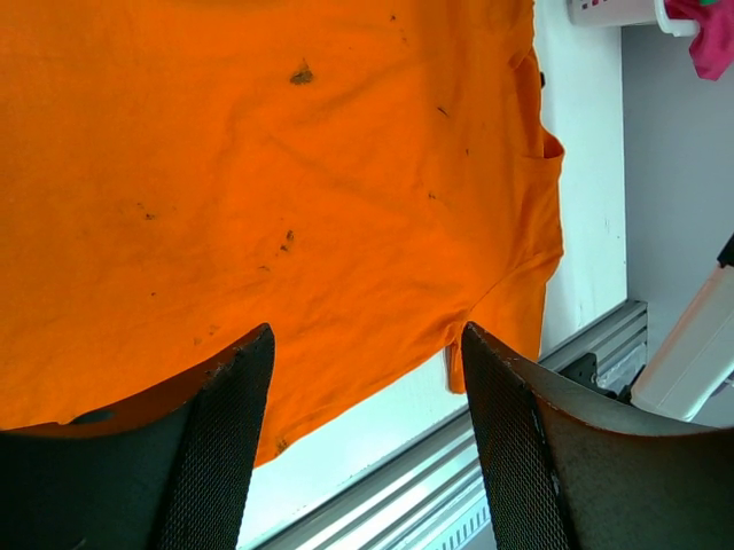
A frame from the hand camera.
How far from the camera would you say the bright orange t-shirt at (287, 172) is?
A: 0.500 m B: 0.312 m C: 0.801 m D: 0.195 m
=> B
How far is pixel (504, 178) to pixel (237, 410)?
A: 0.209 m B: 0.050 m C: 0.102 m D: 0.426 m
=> D
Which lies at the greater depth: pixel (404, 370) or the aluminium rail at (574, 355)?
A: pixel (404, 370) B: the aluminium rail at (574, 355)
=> B
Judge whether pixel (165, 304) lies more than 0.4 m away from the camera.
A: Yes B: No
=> B
